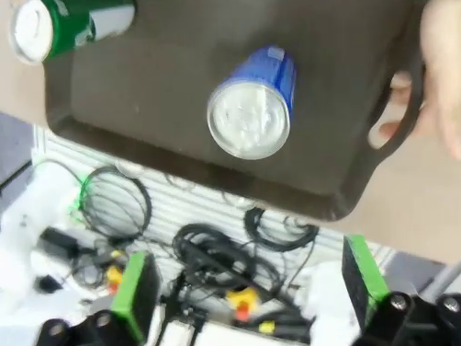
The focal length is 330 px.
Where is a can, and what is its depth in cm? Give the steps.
Position in the image: (251, 105)
Edge pixels: (230, 76), (289, 135)
Apparent size = sqrt((289 - 230)^2 + (135 - 76)^2) = 83 px
True size ≈ 5.1 cm
Depth = focal length * true size / apparent size = 330 * 5.1 / 83 = 20.3 cm
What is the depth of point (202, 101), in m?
0.34
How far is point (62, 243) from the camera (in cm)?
90.8
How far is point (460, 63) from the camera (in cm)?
21.3
